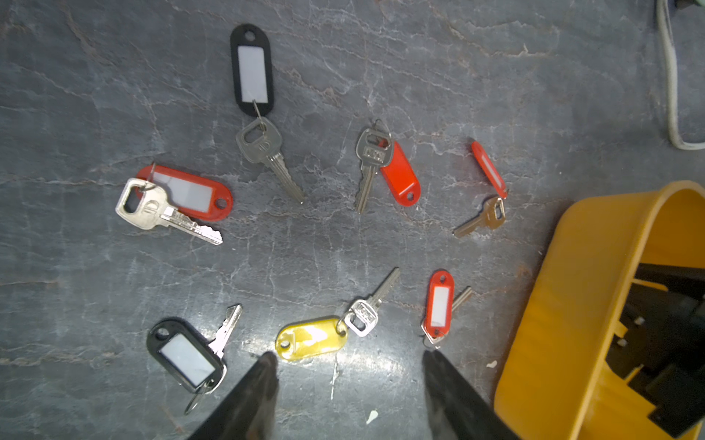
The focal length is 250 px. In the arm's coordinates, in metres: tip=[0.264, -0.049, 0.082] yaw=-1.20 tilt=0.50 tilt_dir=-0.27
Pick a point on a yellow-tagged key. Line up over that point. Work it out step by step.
Yellow-tagged key: at (311, 338)
Going straight down, the gripper lands at: (315, 292)
Offset right in the image ≈ -0.003 m
Offset up in the image ≈ -0.029 m
Image right, in the arm's axes = (cos(yaw), sin(yaw)) = (cos(-1.20), sin(-1.20)) = (0.362, -0.932)
Image up, in the arm's axes = (-sin(yaw), cos(yaw)) = (0.932, 0.362)
Move = offset right · image right + offset up · image up = -0.003 · (0.362, -0.932) + (-0.029) · (0.932, 0.362) = (-0.028, -0.008) m
Target = tip + move = (0.264, -0.049) + (-0.028, -0.008) = (0.236, -0.057) m
Distance to move = √((-0.028)² + (-0.008)²) = 0.029 m
Already lined up (within 0.02 m)? 0.029 ≥ 0.02, so no
